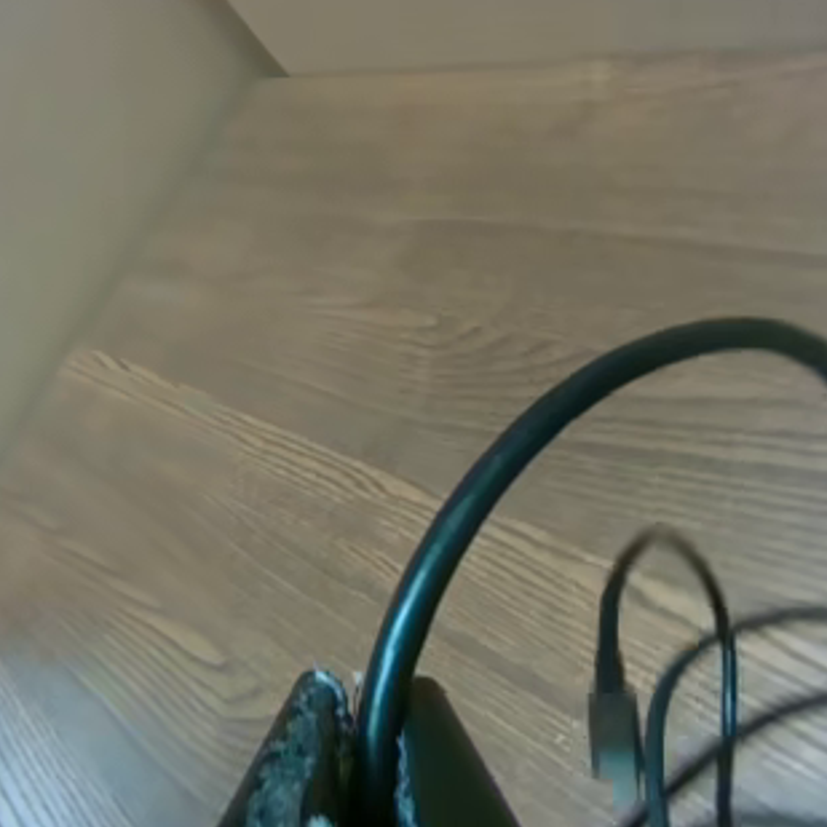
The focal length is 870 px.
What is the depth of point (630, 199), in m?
0.599
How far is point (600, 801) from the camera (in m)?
0.415
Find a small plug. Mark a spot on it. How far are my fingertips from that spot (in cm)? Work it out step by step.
Where the fingertips would meet: at (389, 718), depth: about 9.5 cm
Small plug: at (616, 737), depth: about 42.6 cm
Ahead = object depth - fingertip depth = 42.6 - 9.5 = 33.1 cm
Right of the fingertips: about 11.1 cm
Down from the fingertips: about 13.2 cm
Total distance = sqrt(ahead^2 + right^2 + down^2) = sqrt(33.1^2 + 11.1^2 + 13.2^2) = 37.3 cm
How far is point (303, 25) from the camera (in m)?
0.888
